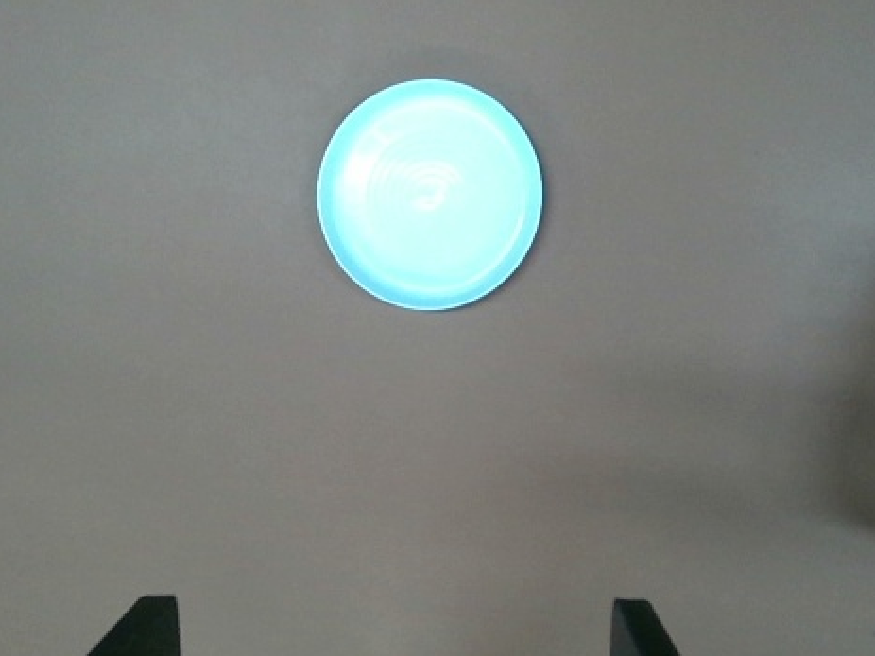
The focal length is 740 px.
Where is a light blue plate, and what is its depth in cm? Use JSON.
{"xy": [428, 184], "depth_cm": 60.6}
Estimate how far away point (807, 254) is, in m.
0.591
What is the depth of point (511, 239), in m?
0.603
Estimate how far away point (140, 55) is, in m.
0.624
